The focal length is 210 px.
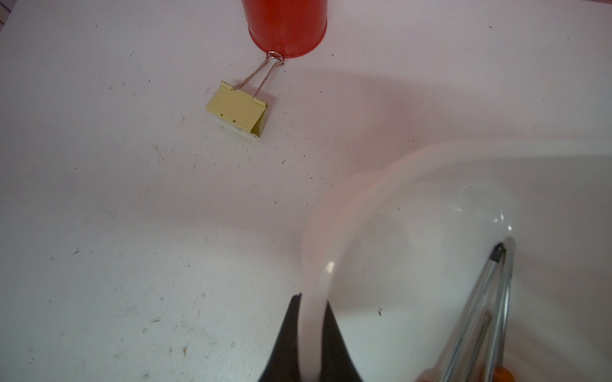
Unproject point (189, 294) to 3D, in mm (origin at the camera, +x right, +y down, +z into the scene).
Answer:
(-103, 88, 188)

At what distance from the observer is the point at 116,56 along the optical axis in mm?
244

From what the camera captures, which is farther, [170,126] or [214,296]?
[170,126]

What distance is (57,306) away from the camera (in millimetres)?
187

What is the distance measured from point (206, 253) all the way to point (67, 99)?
0.23m

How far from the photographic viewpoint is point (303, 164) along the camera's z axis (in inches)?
8.38

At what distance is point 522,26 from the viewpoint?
248mm

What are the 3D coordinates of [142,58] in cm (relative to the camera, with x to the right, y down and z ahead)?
(-18.6, -13.9, 24.3)

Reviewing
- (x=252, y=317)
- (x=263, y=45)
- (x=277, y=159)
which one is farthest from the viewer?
(x=263, y=45)

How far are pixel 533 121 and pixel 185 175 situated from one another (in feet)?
1.18

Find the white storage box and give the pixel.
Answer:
(331, 238)

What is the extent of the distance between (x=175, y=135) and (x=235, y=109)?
2.93 inches

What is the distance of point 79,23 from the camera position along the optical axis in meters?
0.26

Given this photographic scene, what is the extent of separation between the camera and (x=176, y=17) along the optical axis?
10.06 inches

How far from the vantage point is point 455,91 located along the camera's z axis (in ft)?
0.75

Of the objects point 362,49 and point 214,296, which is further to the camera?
point 362,49

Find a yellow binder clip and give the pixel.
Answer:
[236, 112]

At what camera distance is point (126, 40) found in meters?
0.25

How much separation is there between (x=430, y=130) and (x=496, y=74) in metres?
0.10
